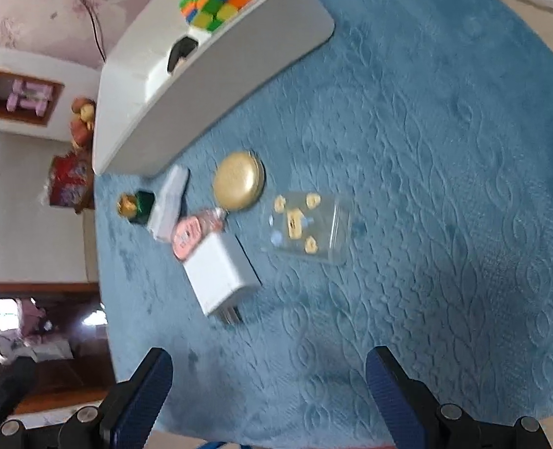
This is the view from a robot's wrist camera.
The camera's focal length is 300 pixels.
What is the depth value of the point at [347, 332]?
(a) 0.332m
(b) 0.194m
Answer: (b)
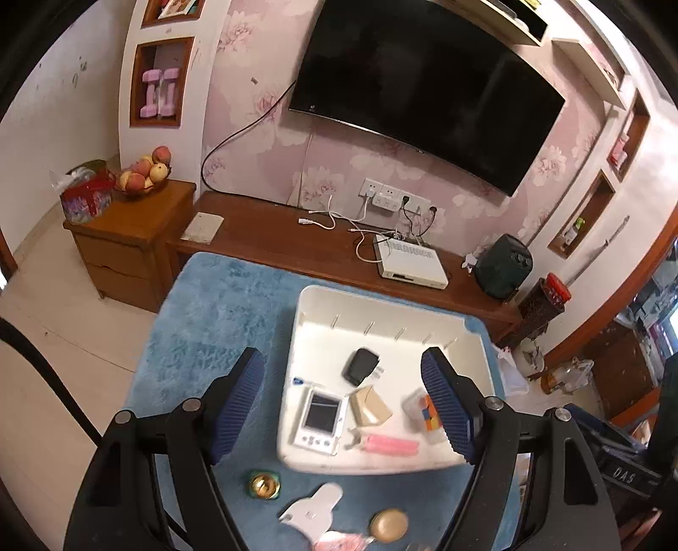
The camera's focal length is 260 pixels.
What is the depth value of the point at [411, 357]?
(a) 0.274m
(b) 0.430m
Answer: (b)
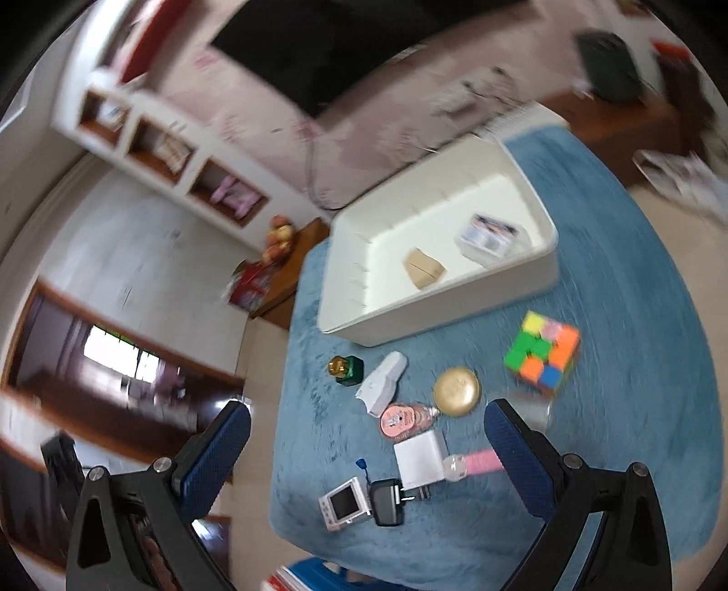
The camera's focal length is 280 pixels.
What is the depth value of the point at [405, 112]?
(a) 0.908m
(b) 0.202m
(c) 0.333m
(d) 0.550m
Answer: (a)
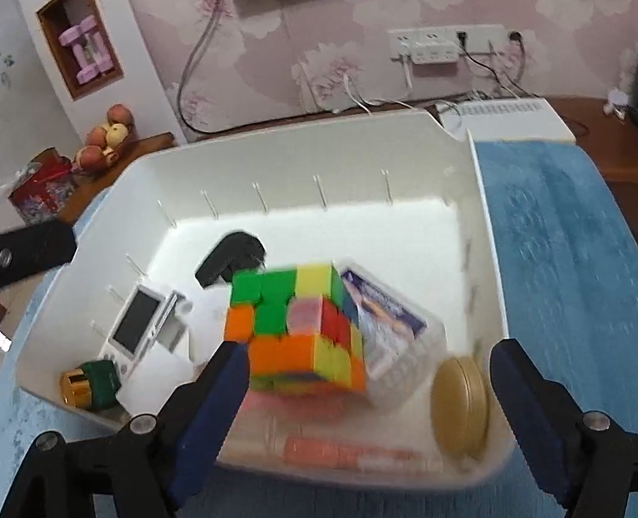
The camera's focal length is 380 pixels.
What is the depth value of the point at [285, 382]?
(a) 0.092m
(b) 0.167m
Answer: (b)
